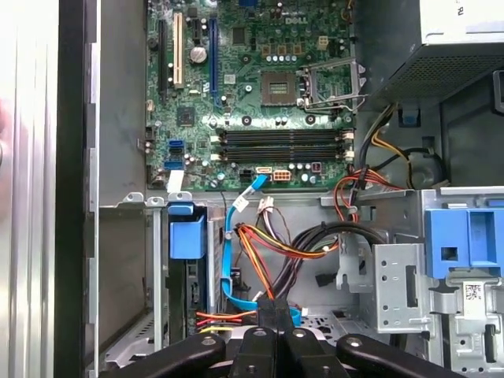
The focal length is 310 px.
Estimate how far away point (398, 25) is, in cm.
26.0
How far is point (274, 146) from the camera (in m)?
0.362
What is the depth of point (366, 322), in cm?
33.3
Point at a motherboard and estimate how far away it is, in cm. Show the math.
Pixel: (253, 79)
Endpoints: (147, 95), (358, 95)
Span in the image = 358 - 147 = 211 px
True span ≈ 24.5 cm
Distance from the camera = focal length * true span / span in the image = 310 * 24.5 / 211 = 36.0 cm
